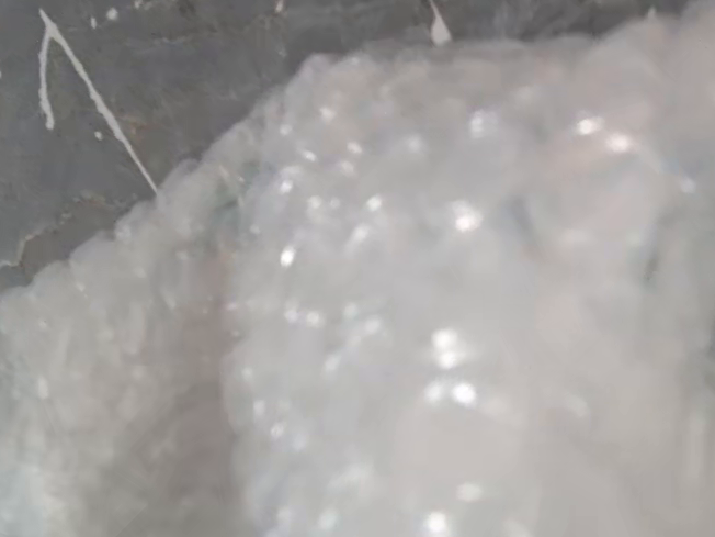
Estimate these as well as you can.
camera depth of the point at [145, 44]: 7.0 inches
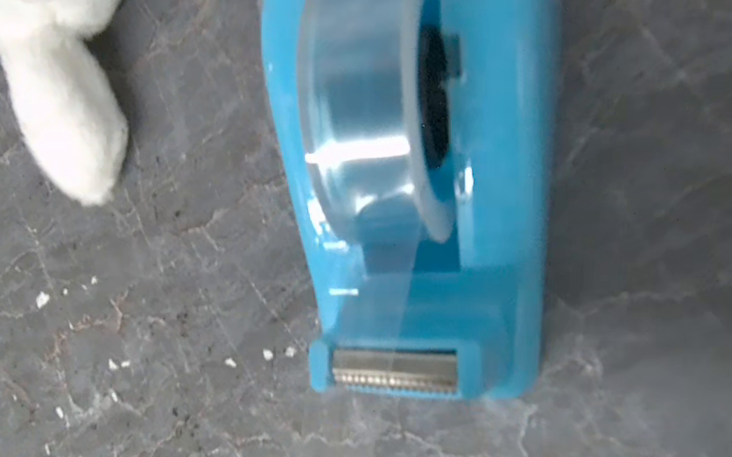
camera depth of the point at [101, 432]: 7.5 inches
